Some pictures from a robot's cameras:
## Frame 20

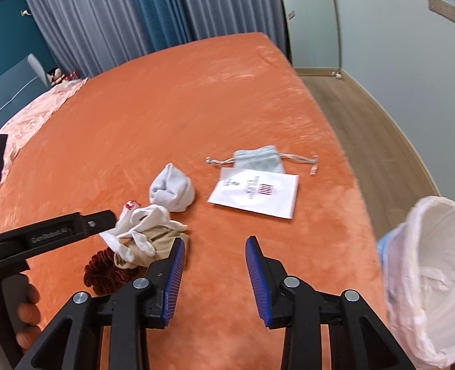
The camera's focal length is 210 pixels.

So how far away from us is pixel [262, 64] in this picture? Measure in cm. Approx. 61.4 cm
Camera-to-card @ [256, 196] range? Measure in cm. Approx. 27.0 cm
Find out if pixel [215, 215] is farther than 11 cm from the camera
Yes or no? Yes
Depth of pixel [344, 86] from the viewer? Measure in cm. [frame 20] Approx. 140.3 cm
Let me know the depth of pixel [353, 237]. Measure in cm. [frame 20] Approx. 22.4 cm
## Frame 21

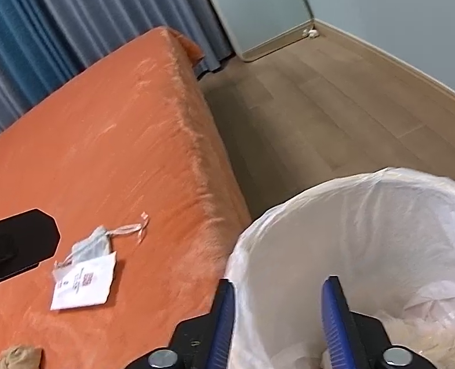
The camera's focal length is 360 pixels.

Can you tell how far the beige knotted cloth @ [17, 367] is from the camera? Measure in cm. Approx. 34.3 cm
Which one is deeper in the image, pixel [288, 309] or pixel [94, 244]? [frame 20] Pixel [94, 244]
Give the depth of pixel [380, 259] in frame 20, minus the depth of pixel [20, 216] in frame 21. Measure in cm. 10.9 cm
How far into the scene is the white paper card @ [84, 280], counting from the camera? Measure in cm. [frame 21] Approx. 41.4 cm
